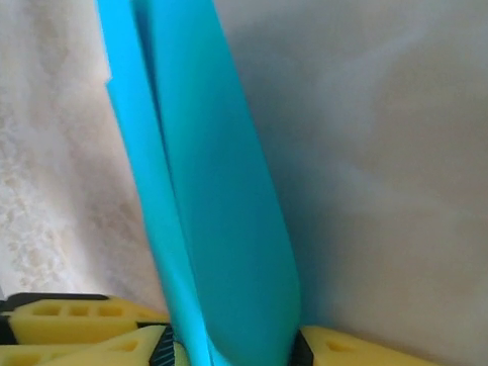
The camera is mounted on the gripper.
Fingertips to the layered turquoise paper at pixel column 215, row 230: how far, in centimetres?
3.0 centimetres.
